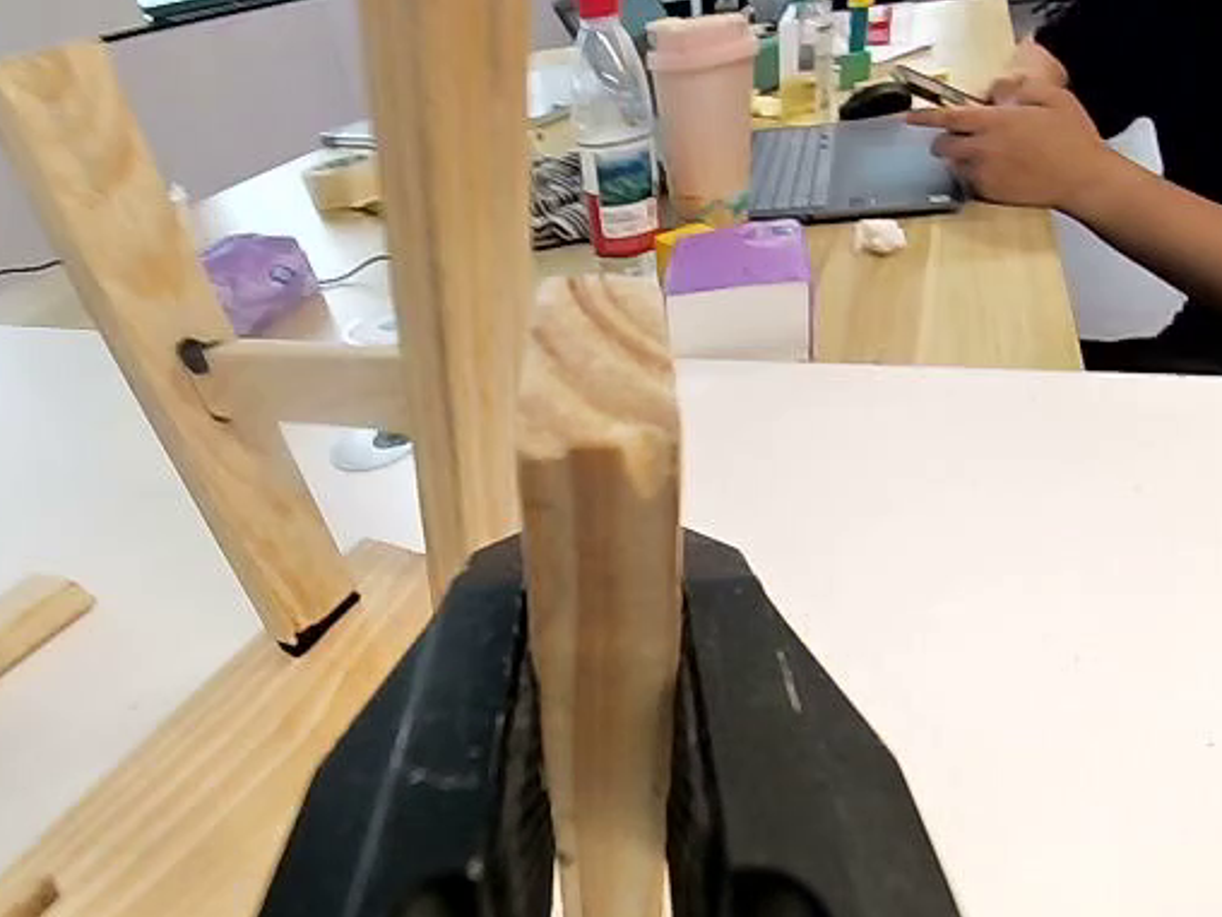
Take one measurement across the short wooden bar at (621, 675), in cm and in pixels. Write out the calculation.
Actual size ≈ 1.3 cm
Edge pixels: (537, 675), (674, 675)
Size in pixels = 674 - 537 = 137 px
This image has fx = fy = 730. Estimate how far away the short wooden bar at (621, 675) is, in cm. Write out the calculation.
Depth = focal length * actual size / size in pixels = 730 * 1.3 / 137 = 6.9 cm
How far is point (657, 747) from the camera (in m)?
0.072
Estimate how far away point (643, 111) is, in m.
0.573
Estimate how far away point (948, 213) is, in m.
0.670
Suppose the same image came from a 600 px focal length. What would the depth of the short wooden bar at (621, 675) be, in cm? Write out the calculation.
Depth = focal length * actual size / size in pixels = 600 * 1.3 / 137 = 5.7 cm
